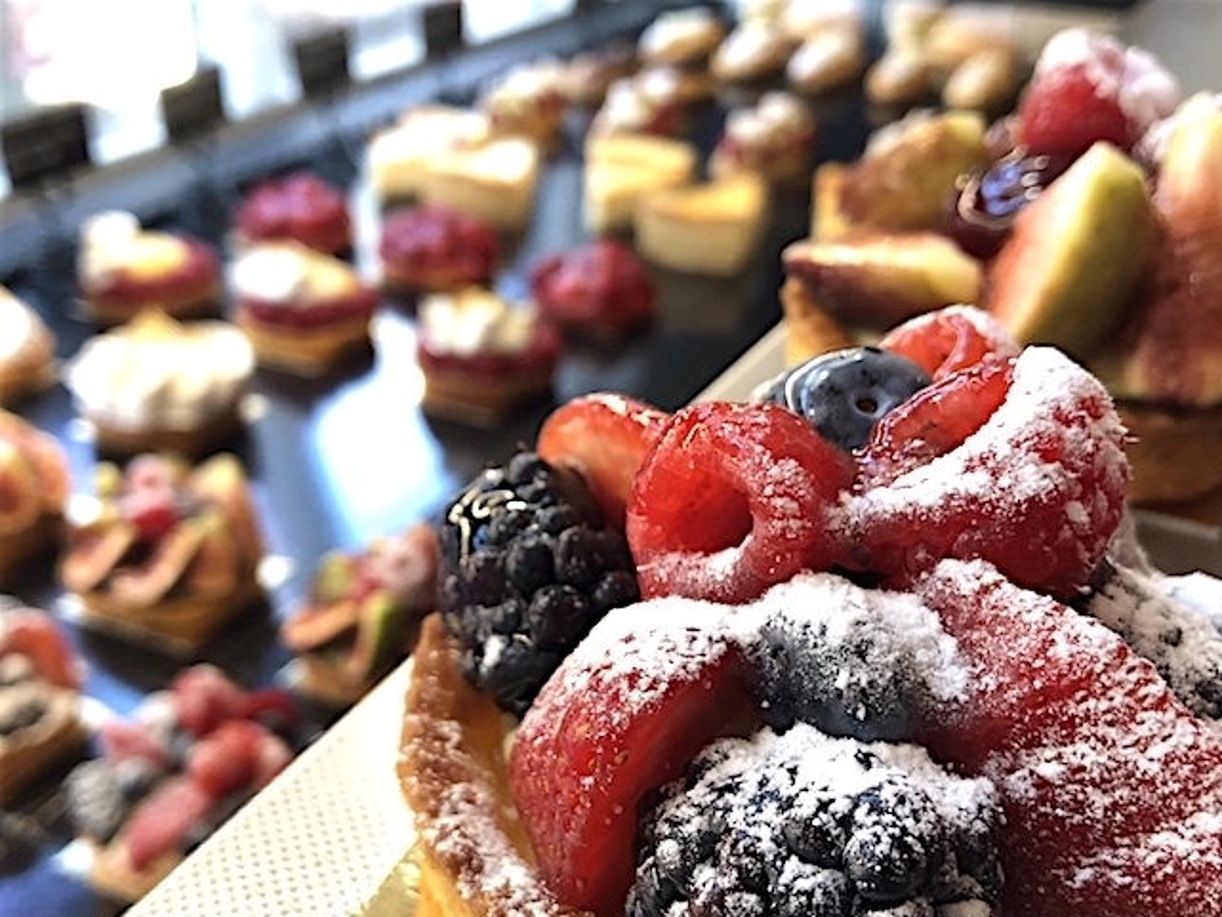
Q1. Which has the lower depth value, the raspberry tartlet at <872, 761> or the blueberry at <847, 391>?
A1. The raspberry tartlet sits closer.

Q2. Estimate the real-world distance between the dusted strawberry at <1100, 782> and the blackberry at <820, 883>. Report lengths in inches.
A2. Around 1.0 inches.

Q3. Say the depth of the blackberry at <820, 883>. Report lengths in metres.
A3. 0.172 metres from the camera.

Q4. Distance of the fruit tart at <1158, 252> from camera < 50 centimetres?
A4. yes

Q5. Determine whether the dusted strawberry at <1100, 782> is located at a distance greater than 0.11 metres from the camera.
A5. yes

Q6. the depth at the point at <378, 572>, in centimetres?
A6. It's 37.9 centimetres away.

